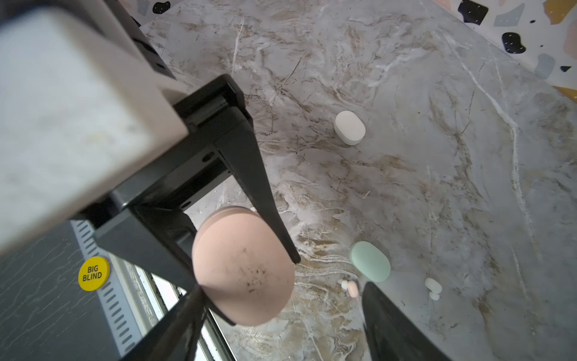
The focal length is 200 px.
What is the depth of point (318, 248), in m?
0.329
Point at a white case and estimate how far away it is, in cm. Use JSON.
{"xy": [349, 127], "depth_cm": 35.6}
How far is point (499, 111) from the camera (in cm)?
36.9
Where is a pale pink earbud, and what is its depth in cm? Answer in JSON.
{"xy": [352, 288], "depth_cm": 29.8}
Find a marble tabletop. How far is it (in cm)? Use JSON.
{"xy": [437, 187], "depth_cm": 34.1}
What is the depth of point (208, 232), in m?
0.093
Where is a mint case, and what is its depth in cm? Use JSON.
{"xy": [370, 261], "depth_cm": 29.6}
